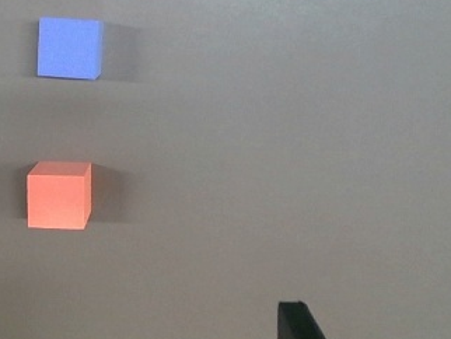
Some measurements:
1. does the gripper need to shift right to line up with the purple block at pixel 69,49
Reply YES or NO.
NO.
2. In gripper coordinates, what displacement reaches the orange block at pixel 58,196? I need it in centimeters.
Move the gripper 8.9 cm left, 7.5 cm down and 41.2 cm forward.
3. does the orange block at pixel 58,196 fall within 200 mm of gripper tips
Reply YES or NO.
NO.
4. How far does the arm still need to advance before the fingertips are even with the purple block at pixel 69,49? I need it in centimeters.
40.1 cm more.
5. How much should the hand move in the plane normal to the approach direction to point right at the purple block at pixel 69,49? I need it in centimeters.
It's 7.2 cm left and 8.1 cm up.
